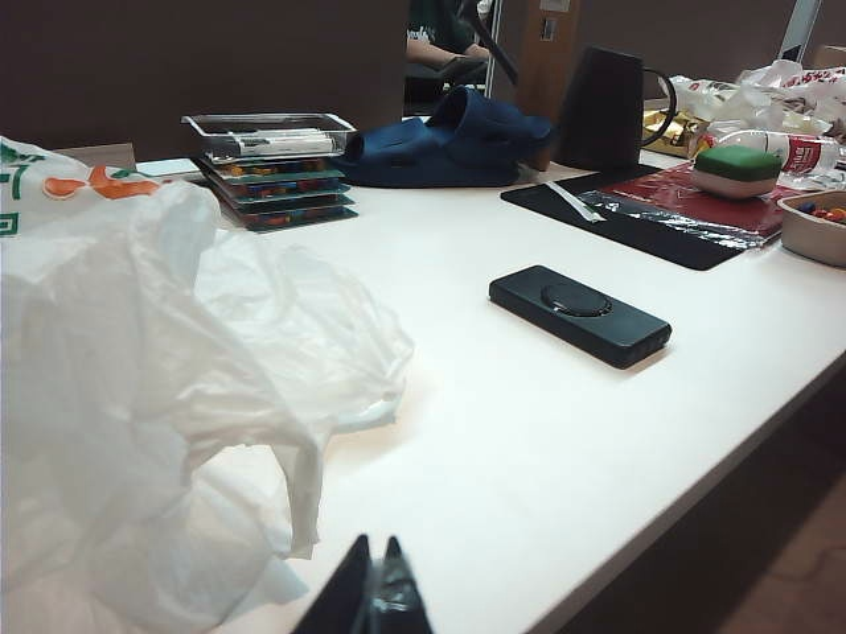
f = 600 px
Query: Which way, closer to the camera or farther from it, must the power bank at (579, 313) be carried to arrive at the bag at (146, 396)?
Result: Closer.
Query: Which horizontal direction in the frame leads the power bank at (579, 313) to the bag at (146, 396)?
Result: Left.
